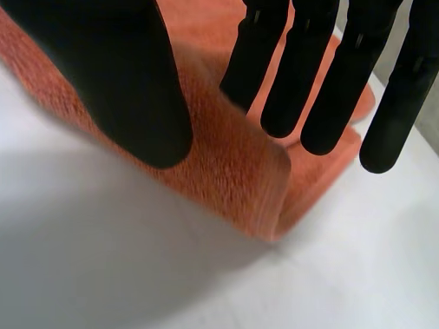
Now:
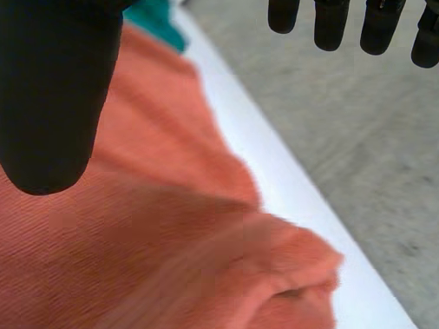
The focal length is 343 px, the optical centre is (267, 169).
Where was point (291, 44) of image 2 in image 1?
out of view
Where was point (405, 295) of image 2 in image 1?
out of view
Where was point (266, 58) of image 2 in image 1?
out of view
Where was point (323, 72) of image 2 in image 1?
out of view
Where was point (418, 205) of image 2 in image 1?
out of view
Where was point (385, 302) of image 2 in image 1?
out of view
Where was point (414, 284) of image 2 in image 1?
out of view
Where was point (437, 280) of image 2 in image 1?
out of view
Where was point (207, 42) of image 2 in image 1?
out of view
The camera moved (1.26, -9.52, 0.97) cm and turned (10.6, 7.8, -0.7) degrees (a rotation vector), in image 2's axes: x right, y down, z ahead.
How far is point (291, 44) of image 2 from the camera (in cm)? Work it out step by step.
Match in image 1: out of view, so can't triangulate
Depth by eye: about 71.9 cm
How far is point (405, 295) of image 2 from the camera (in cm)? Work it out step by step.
Match in image 1: out of view, so can't triangulate
Depth by eye: about 58.2 cm
